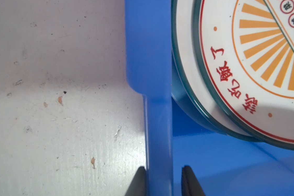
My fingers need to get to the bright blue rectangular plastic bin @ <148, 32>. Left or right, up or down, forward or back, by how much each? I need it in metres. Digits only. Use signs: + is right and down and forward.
-0.006, -0.070, +0.014
